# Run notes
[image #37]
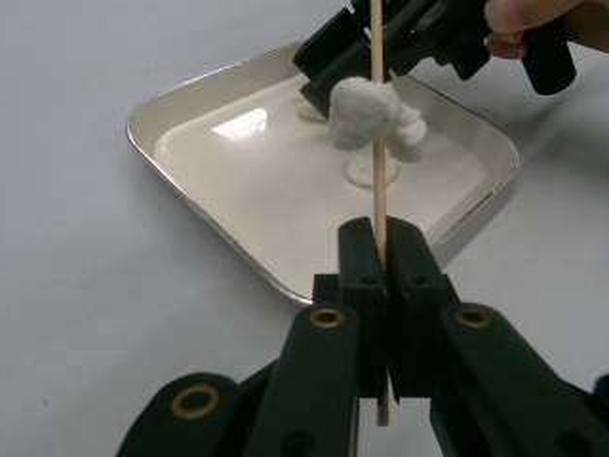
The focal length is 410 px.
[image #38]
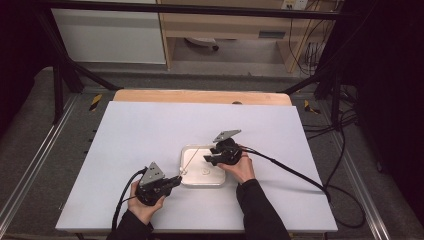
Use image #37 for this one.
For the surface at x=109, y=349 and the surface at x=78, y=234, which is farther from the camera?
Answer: surface at x=78, y=234
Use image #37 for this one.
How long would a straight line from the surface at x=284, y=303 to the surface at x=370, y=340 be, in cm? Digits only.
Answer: 8.8
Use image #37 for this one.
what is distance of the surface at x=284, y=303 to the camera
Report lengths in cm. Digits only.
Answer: 16.1
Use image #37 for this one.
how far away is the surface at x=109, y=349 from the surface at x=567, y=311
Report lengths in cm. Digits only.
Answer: 17.9
